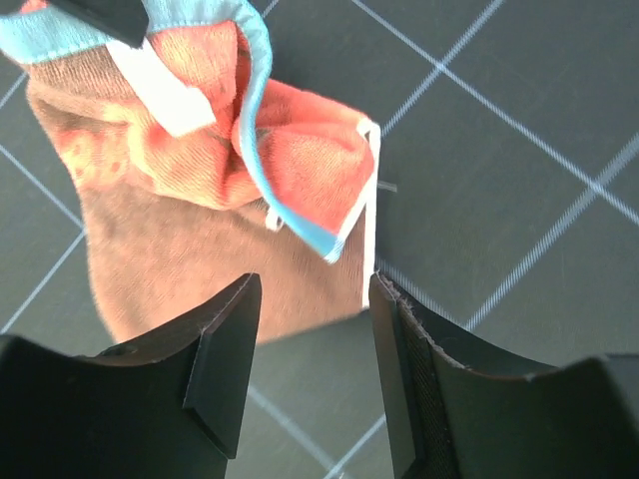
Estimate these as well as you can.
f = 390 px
The distance separating the towel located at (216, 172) from the fingertips is 0.078m.
